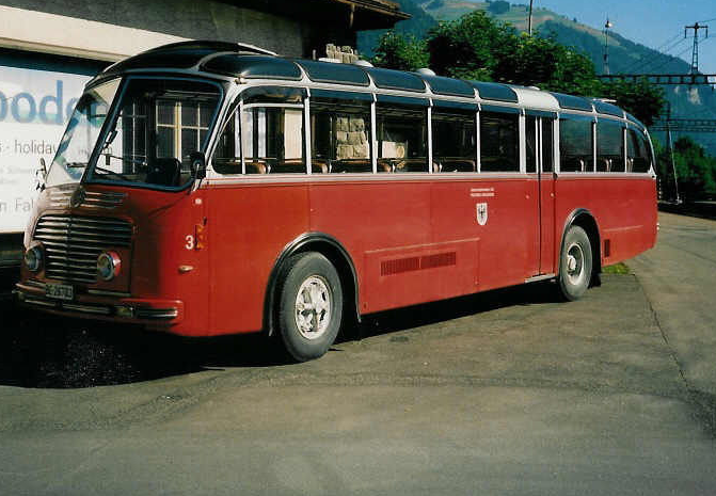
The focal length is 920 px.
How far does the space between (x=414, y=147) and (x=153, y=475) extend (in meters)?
5.67

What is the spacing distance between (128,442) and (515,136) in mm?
7434

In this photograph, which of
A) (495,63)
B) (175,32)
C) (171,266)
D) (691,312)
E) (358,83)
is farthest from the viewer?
(495,63)

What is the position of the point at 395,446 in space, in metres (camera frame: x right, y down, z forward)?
(0.23, 1.23, 5.68)

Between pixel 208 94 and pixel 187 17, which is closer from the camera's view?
pixel 208 94

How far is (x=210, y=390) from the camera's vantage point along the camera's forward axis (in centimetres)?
725

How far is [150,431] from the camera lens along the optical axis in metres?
6.04

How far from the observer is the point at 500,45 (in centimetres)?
2432

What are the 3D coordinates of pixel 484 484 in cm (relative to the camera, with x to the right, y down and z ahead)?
(68, 127, 493)

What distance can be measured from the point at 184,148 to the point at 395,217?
2.79 metres

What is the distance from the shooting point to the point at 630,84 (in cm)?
4635

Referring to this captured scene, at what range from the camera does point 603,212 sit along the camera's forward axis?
44.6 feet

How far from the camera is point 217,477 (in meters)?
5.05

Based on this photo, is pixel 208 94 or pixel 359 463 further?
pixel 208 94

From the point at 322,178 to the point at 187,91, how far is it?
1514 mm

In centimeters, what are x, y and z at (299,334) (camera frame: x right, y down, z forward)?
(-53, 77, 824)

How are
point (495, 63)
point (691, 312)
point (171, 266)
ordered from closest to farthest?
point (171, 266) < point (691, 312) < point (495, 63)

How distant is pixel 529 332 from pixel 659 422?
375 cm

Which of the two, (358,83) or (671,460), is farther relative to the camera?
(358,83)

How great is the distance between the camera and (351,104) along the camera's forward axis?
904cm

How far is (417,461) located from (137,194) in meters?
3.42

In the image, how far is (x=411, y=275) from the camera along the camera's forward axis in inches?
384

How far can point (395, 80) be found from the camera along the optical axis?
968 centimetres
